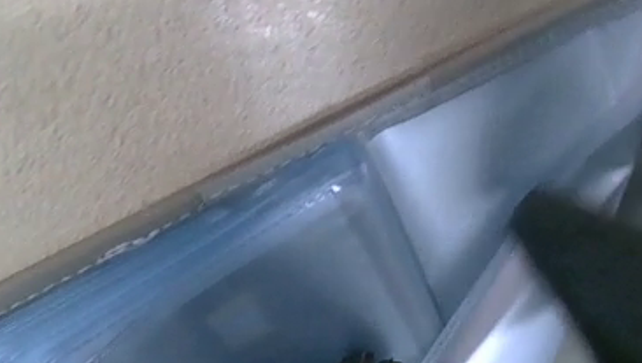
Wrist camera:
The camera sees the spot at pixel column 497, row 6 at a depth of 5 inches.
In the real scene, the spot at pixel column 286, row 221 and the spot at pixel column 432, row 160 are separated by 1 inch, point to point.
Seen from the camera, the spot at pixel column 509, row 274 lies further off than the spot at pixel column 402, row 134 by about 1 inch.
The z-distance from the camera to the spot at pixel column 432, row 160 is 5 inches.
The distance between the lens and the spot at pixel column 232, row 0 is 5 inches.
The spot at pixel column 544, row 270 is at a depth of 5 inches.
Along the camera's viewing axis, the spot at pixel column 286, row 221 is 5 inches out.
